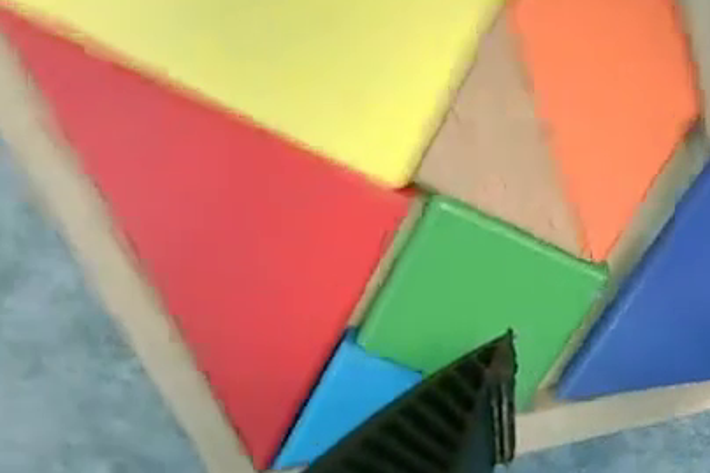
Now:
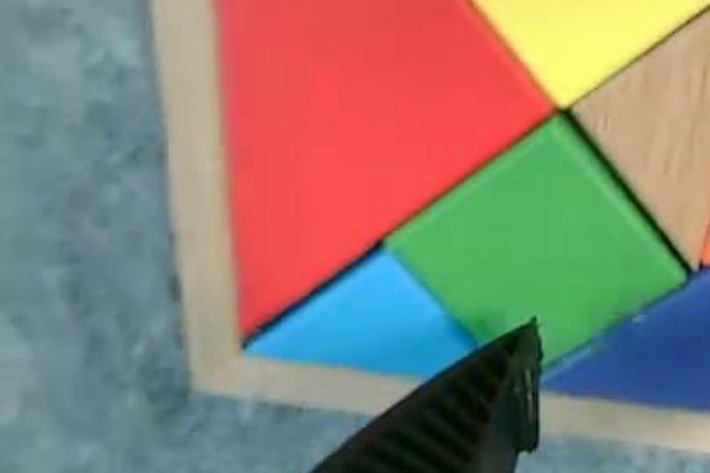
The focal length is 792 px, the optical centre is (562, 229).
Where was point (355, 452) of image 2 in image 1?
on the gripper
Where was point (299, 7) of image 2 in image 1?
[168, 193]
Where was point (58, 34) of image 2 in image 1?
[19, 283]
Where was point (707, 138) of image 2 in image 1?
[527, 160]
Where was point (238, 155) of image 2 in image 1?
[179, 322]
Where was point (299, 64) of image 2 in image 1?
[189, 235]
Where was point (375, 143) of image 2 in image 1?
[275, 270]
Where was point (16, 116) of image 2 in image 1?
[17, 357]
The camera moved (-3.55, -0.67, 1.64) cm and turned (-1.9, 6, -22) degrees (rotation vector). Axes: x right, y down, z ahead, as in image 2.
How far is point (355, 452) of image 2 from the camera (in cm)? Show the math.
In image 1: it moves with the camera, so can't triangulate
Estimated depth ≈ 9.7 cm
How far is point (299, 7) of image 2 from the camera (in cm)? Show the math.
In image 1: (168, 193)
Lens distortion: small
Without the rotation = (168, 193) rotated by (1.9, -6, 22) degrees = (109, -6)
Parallax in x = 109 - 299 = -190 px
Pixels from centre = 109 - 562 = -453 px
Depth = (focal length * move right - pixels from centre * move ahead) / parallax = (792 * (-3.55) - (-453) * 1.64) / (-190) = (-2811.6 - (-742.92)) / (-190) = -2068.68 / (-190) = 10.9 cm
